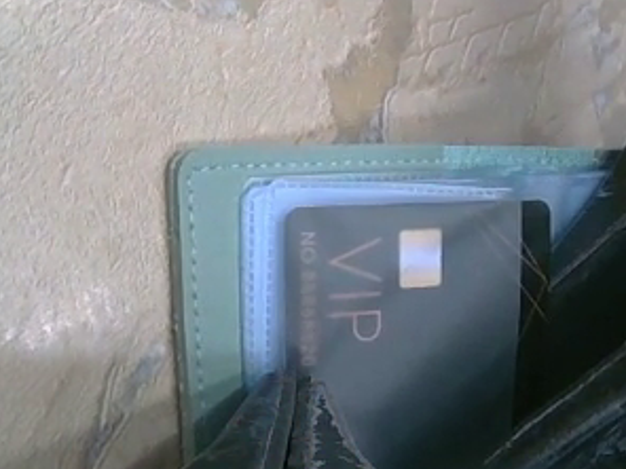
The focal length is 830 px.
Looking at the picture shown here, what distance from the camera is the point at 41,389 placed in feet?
0.40

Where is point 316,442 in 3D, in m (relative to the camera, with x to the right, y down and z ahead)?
(0.000, 0.028, 0.108)

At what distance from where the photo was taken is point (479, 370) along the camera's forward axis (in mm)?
164

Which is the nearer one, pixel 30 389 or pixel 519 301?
pixel 30 389

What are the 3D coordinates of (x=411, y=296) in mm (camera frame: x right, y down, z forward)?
(19, 12, 157)

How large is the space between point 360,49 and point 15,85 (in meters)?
0.07

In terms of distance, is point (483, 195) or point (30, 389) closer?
point (30, 389)

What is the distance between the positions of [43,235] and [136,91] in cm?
2.7

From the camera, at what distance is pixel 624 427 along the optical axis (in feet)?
0.45

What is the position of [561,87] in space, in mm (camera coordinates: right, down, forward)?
(69, -41, 228)

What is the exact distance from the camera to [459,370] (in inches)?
6.40

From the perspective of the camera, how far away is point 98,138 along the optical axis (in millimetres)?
127

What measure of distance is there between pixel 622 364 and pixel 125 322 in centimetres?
8.3

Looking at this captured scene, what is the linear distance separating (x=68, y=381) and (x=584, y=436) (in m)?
0.08

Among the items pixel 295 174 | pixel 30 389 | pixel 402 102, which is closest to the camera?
pixel 30 389

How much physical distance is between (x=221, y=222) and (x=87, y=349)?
3.1 cm

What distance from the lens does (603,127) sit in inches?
9.77

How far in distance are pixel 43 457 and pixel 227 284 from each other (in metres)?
0.04

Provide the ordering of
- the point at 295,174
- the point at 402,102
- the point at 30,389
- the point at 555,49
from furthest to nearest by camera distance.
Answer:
the point at 555,49 > the point at 402,102 > the point at 295,174 > the point at 30,389

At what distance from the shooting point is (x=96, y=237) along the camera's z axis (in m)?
0.13

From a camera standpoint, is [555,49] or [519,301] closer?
[519,301]

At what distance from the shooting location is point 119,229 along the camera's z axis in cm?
13.1

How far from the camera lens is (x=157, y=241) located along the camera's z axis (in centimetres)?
13.6
